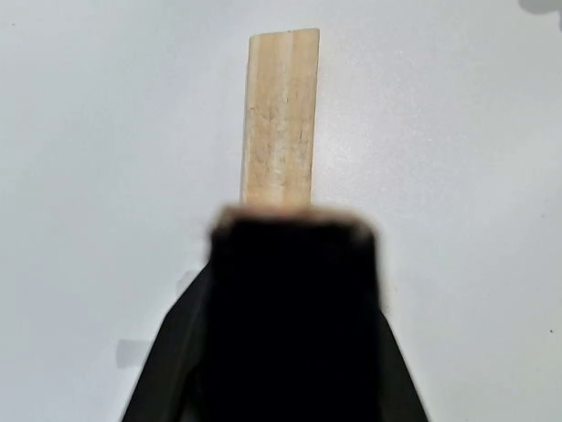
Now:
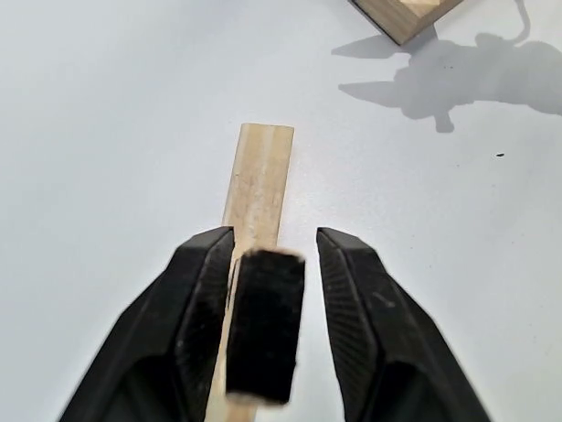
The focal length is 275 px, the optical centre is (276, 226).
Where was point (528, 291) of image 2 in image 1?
out of view
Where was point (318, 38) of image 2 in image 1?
out of view
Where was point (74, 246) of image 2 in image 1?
[122, 215]
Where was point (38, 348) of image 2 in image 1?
[101, 332]
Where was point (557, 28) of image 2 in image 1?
out of view
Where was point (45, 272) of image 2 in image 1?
[93, 247]
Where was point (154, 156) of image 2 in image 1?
[205, 89]
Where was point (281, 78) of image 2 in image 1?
out of view
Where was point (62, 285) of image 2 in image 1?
[116, 261]
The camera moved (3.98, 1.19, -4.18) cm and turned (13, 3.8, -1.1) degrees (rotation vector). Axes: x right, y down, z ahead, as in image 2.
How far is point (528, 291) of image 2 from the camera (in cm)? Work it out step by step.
In image 1: out of view, so can't triangulate
Depth: about 20.1 cm
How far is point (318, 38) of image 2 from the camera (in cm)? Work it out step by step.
In image 1: out of view, so can't triangulate
Depth: about 22.5 cm
